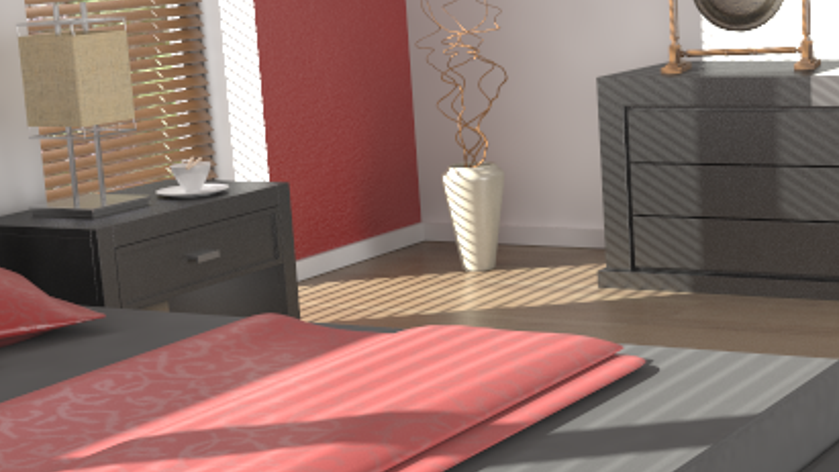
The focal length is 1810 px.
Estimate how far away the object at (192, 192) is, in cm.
452.8
